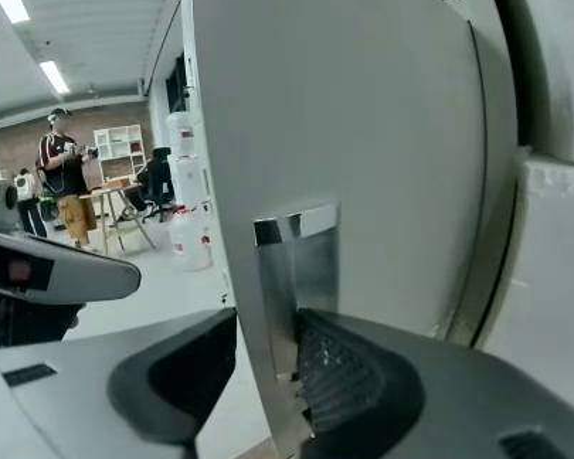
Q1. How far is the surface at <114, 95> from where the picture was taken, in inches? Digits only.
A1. 113.5

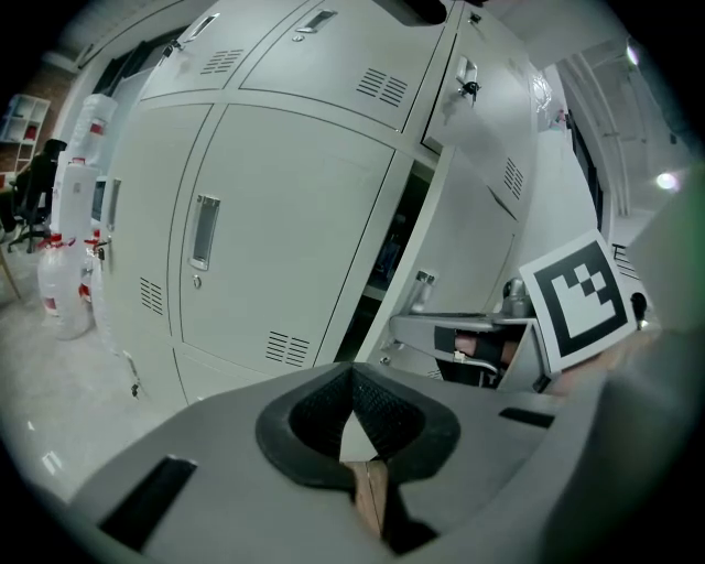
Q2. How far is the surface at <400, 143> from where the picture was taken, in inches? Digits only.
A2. 7.5

